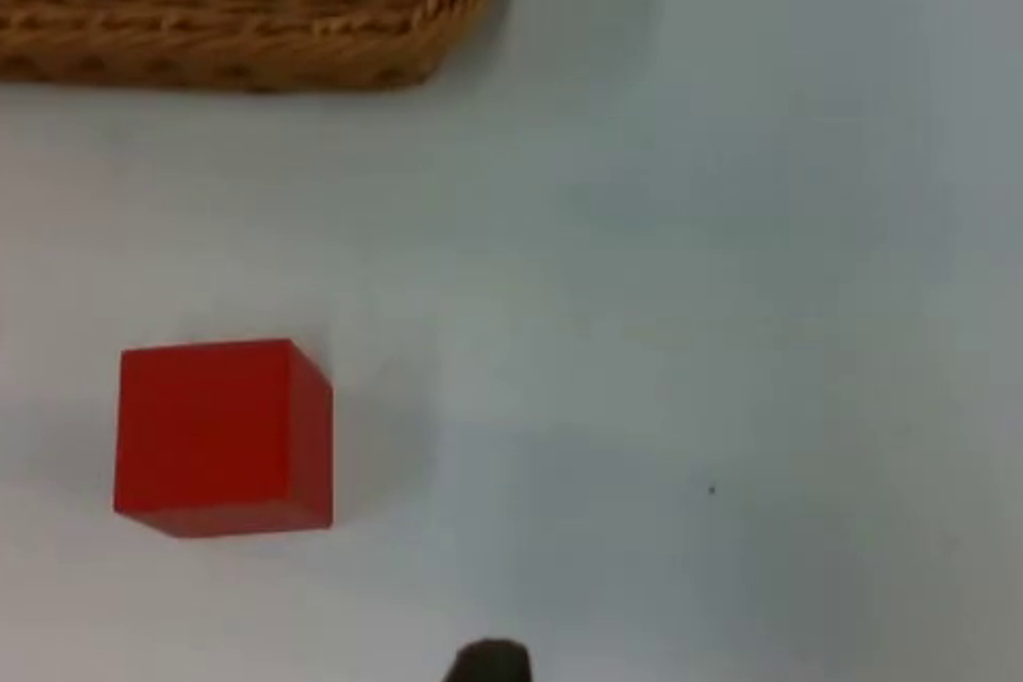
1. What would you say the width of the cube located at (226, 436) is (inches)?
Close to 2.5 in.
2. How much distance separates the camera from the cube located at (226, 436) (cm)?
36.0 cm from the camera.
